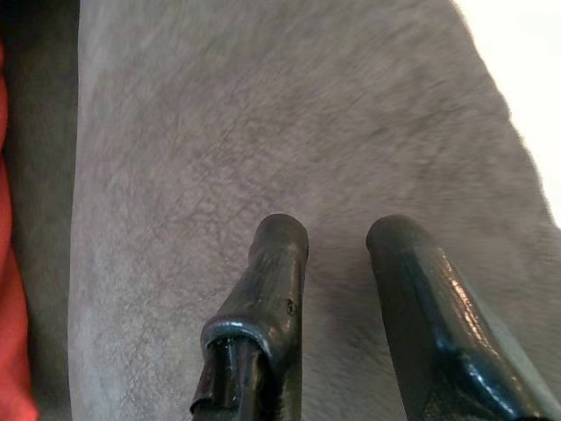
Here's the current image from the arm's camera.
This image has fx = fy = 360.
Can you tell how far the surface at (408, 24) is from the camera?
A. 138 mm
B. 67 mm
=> A
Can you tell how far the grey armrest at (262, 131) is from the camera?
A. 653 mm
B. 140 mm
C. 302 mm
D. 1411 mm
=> B
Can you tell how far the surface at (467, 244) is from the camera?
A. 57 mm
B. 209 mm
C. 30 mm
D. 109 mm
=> D
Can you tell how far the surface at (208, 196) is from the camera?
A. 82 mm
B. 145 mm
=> B
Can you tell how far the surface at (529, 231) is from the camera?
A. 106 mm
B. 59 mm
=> A
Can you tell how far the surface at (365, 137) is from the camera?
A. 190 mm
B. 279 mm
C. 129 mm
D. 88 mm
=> C
